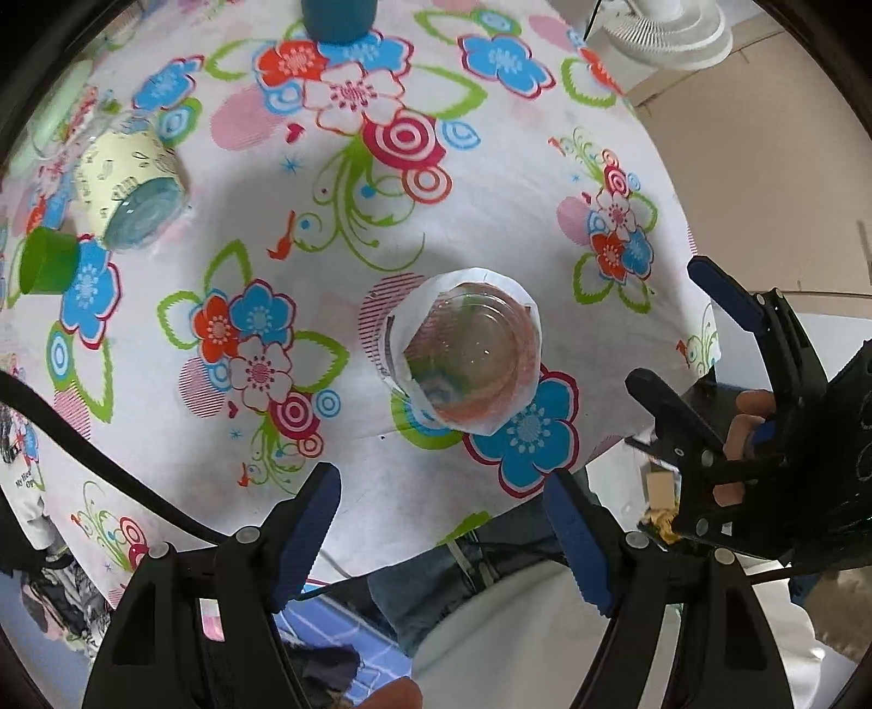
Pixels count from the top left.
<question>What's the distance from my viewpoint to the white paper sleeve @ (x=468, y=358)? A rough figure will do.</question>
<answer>Close to 13 cm.</answer>
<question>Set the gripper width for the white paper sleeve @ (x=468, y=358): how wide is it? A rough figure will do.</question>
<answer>6 cm or so.</answer>
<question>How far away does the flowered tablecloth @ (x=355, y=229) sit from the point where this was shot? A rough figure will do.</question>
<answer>Roughly 18 cm from the viewpoint.</answer>
